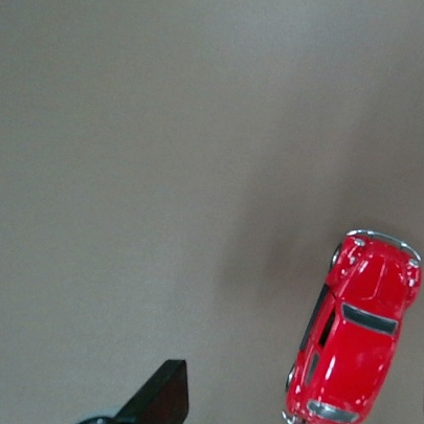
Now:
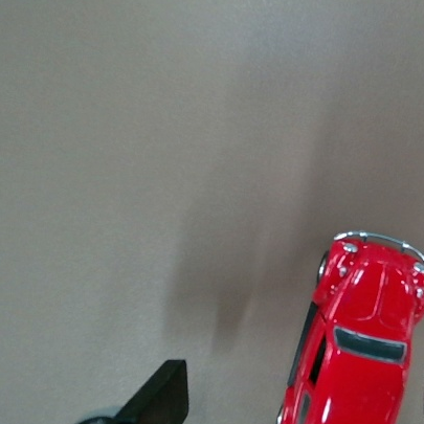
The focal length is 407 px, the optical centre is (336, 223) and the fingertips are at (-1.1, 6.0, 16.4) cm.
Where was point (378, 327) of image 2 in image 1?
[377, 306]
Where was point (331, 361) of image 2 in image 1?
[338, 329]
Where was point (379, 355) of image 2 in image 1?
[375, 327]
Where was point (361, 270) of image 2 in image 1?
[366, 261]
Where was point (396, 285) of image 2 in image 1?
[393, 275]
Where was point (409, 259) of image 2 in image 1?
[406, 255]
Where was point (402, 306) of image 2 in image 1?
[397, 292]
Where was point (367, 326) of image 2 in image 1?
[368, 304]
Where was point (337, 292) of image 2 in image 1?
[346, 277]
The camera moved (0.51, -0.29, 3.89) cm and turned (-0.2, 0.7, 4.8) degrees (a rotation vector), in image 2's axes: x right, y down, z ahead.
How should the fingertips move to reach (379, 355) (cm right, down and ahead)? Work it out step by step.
In image 1: (375, 327)
Lens distortion: small
Without the rotation = (375, 327) rotated by (0.2, -0.7, -4.8) degrees = (378, 322)
Parallax in y = 322 - 355 = -33 px
Pixels from centre = 322 - 223 = 99 px
Depth = (focal length * move down - pixels from centre * move ahead) / parallax = (407 * (-0.29) - 99 * 3.89) / (-33) = (-118.03 - 385.11) / (-33) = -503.14 / (-33) = 15.2 cm
Right of the camera = (x - centre x) * depth / focal length = (379 - 336) * 15.2 / 407 = 1.6 cm
Down from the camera = (y - centre y) * depth / focal length = (355 - 223) * 15.2 / 407 = 4.9 cm
Offset = (right, down, depth) - fingertips = (1.6, 4.9, 15.2) - (-1.1, 6.0, 16.4) = (2.7, -1.1, -1.2) cm
Would the fingertips close on that exact spot? maybe
